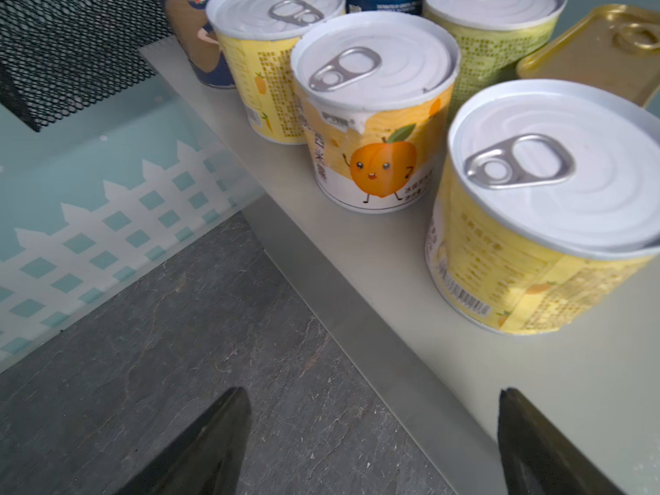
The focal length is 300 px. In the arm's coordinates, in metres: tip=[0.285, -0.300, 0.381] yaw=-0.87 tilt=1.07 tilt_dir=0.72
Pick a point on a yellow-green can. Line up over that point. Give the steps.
Yellow-green can: pixel (500, 21)
Spot straight below the gripper: (378, 445)
Gap right in the image ~ 0.068 m
Gap up in the image ~ 0.151 m
Image right, in the arm's axes = (cos(yaw), sin(yaw)) = (cos(-0.87), sin(-0.87)) = (0.645, -0.764)
Image up, in the arm's axes = (-sin(yaw), cos(yaw)) = (0.764, 0.645)
Move = gap right * image right + gap up * image up = 0.068 * (0.645, -0.764) + 0.151 * (0.764, 0.645) = (0.159, 0.045) m
Target = tip + move = (0.285, -0.300) + (0.159, 0.045) = (0.444, -0.255) m
Distance to move = sqrt(0.159**2 + 0.045**2) = 0.165 m
Already lined up (within 0.02 m)? 0.165 >= 0.02, so no
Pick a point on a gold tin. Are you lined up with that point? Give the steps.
Gold tin: pixel (623, 51)
Spot straight below the gripper: (378, 445)
Gap right in the image ~ 0.133 m
Gap up in the image ~ 0.143 m
Image right, in the arm's axes = (cos(yaw), sin(yaw)) = (cos(-0.87), sin(-0.87)) = (0.645, -0.764)
Image up, in the arm's axes = (-sin(yaw), cos(yaw)) = (0.764, 0.645)
Move = gap right * image right + gap up * image up = 0.133 * (0.645, -0.764) + 0.143 * (0.764, 0.645) = (0.195, -0.009) m
Target = tip + move = (0.285, -0.300) + (0.195, -0.009) = (0.480, -0.309) m
Distance to move = sqrt(0.195**2 + (-0.009)**2) = 0.195 m
Lined up (within 0.02 m)? 0.195 >= 0.02, so no
